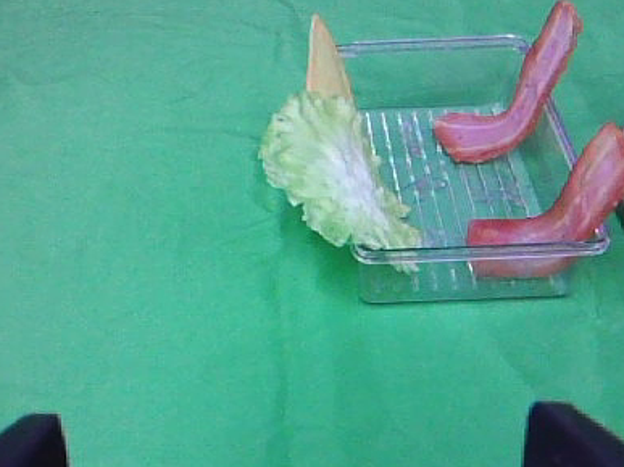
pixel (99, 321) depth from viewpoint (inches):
17.3
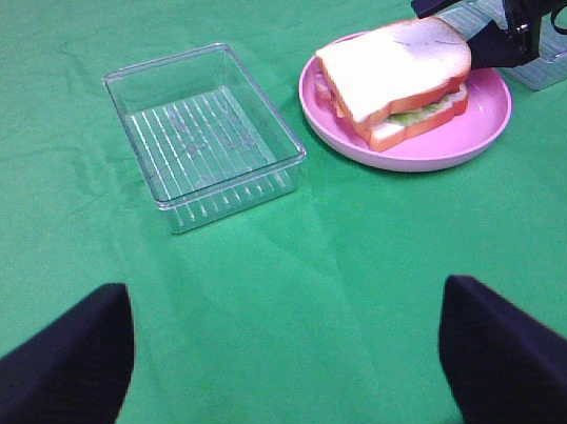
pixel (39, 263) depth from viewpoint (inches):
16.9
